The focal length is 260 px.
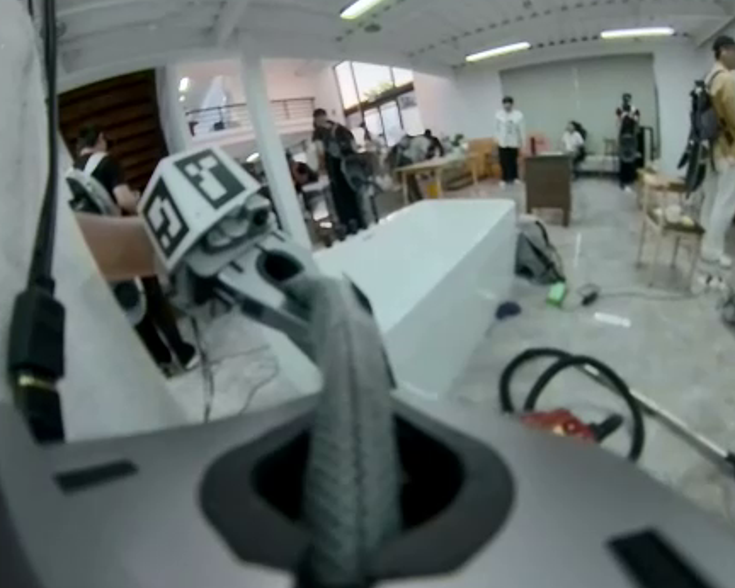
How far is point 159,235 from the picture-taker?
0.551ft

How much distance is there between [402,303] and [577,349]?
100.5 centimetres

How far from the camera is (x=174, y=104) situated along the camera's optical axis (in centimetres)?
197.9

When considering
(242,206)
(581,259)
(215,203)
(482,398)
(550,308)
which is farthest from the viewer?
(581,259)

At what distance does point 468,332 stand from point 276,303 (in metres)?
1.079

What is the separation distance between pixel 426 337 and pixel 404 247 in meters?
0.465

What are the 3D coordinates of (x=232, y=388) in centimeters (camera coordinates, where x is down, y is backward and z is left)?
(54.8, -132.0, 75.9)

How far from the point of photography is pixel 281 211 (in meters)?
3.066

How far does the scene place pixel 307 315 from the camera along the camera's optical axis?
207 mm

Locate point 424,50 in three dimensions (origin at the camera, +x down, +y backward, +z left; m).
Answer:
(-4.643, -3.575, -1.131)

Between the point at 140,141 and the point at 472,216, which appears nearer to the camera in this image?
the point at 472,216

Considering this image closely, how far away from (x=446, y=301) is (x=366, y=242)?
1.898 ft

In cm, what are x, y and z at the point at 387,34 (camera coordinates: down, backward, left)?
(-404.4, -283.5, -33.0)

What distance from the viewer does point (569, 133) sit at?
3.950m

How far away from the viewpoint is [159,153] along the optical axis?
2579mm

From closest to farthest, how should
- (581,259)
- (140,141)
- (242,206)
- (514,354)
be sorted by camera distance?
(242,206) < (514,354) < (581,259) < (140,141)

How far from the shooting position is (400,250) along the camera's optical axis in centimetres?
109.9

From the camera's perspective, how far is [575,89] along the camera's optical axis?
135.28 inches

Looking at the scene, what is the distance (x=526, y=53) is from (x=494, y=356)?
6.636m

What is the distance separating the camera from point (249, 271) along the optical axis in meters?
0.201

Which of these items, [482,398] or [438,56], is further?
[438,56]

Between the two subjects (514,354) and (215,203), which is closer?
(215,203)

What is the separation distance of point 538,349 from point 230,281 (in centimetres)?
132.9
